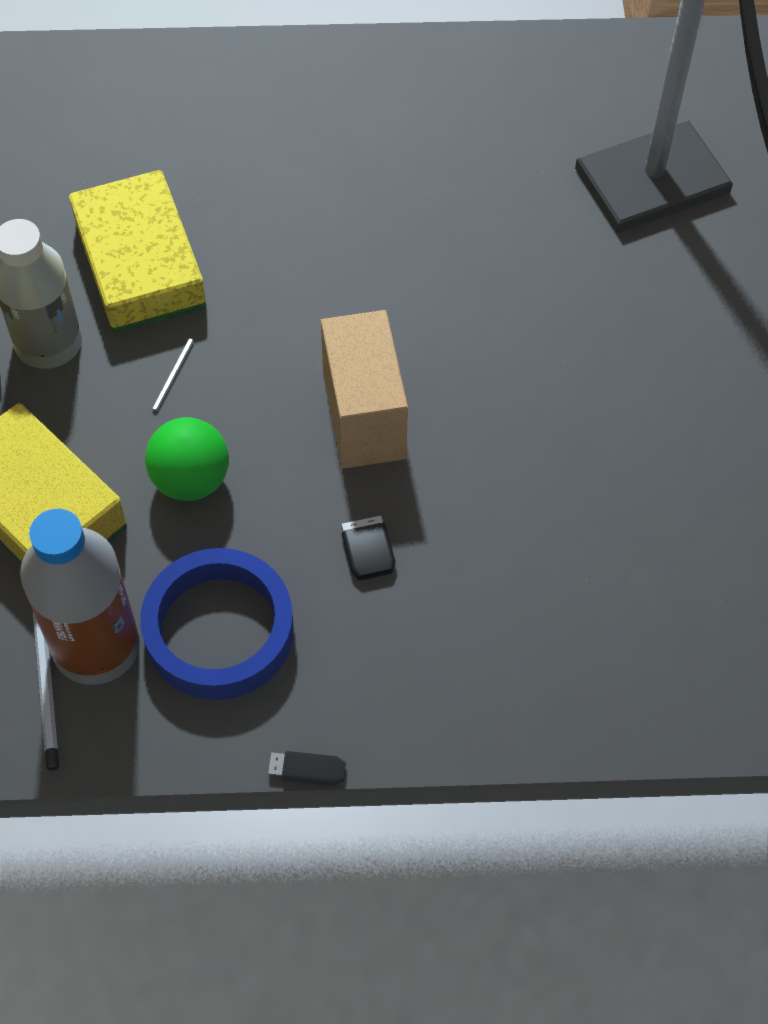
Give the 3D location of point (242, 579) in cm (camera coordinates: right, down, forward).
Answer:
(-9.5, 4.5, 109.4)

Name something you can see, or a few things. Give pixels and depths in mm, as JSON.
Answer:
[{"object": "pencil", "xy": [46, 699], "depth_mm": 1050}]

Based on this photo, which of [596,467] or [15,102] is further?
[15,102]

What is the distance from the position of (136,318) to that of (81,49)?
28.5 cm

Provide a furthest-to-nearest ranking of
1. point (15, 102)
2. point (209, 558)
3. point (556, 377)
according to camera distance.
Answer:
point (15, 102), point (556, 377), point (209, 558)

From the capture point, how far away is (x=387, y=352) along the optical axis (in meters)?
1.109

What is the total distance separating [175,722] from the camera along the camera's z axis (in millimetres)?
1051

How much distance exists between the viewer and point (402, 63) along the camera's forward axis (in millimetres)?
1329

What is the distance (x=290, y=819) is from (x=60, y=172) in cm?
86.1

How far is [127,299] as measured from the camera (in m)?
1.170

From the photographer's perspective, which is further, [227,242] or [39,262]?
[227,242]

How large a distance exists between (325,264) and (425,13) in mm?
1370

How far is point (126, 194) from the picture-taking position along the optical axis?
3.992 ft

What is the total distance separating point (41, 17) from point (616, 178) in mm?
1478

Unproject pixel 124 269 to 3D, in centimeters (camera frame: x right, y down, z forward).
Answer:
(-18.8, -17.5, 118.3)

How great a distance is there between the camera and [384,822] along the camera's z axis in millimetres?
1857

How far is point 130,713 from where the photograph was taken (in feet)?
3.456

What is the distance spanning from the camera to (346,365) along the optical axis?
1.104m
